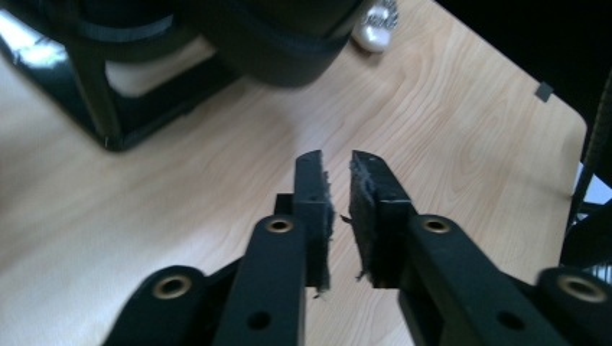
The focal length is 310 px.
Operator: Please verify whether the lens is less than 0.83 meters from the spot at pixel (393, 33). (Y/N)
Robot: Y
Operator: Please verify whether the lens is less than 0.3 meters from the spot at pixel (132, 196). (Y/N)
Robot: Y
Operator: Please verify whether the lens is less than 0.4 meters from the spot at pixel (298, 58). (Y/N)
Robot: Y
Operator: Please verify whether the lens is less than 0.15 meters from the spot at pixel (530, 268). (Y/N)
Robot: N
